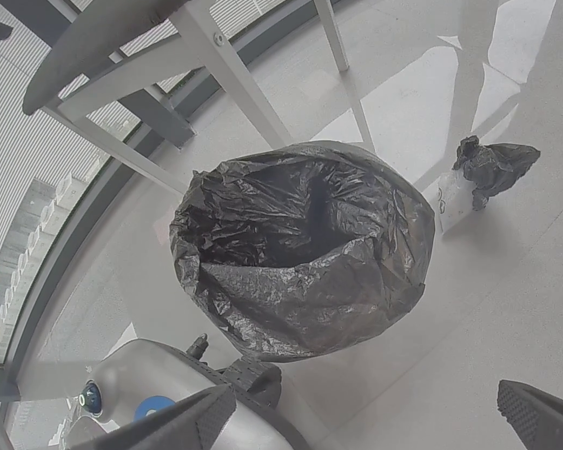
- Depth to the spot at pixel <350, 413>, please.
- Looks like 41.6cm.
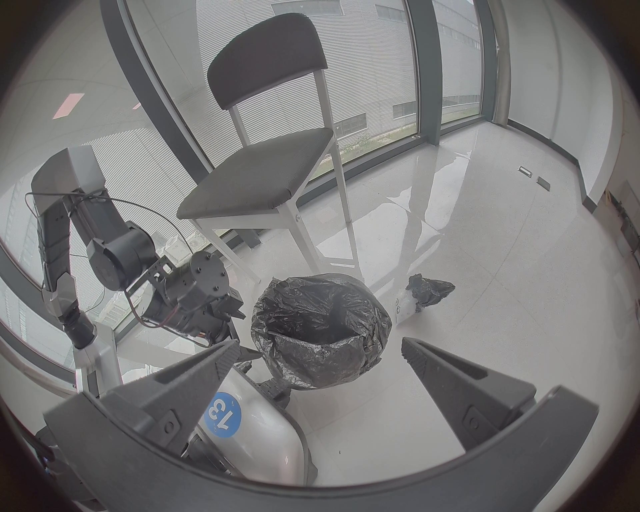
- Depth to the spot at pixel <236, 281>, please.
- Looks like 77.0cm.
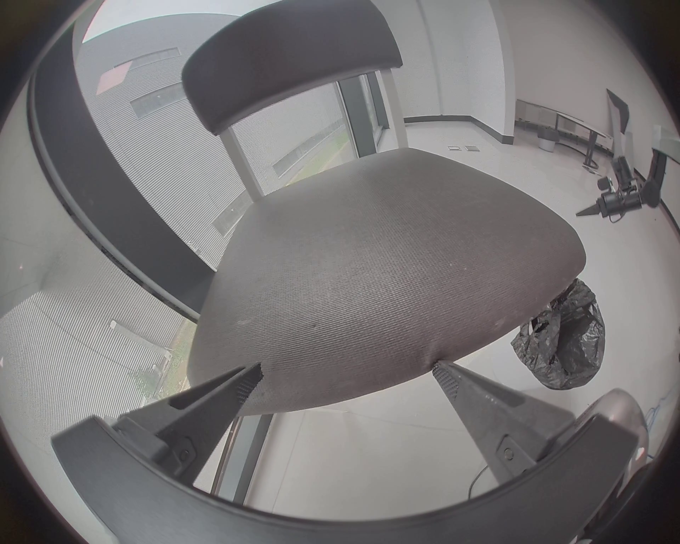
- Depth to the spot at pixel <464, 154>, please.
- Looks like 117.5cm.
